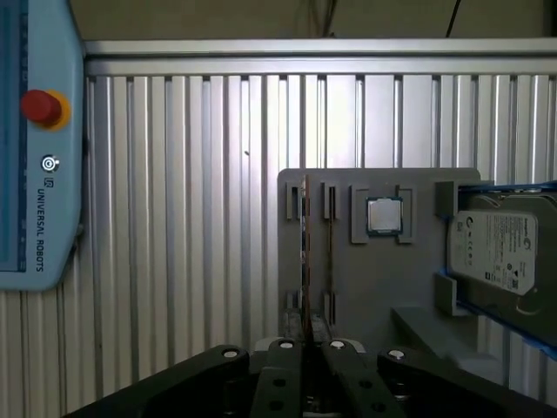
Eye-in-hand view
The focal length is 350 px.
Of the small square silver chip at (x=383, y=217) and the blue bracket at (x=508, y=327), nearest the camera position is the blue bracket.
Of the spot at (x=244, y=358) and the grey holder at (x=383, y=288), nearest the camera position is the spot at (x=244, y=358).
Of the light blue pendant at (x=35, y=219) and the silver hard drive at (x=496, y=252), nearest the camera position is the silver hard drive.
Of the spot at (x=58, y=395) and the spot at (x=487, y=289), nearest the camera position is the spot at (x=487, y=289).
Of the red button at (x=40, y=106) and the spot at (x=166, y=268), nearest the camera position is the red button at (x=40, y=106).
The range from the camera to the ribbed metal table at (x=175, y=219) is 35.8 centimetres.
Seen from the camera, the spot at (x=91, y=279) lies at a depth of 35.9 centimetres.
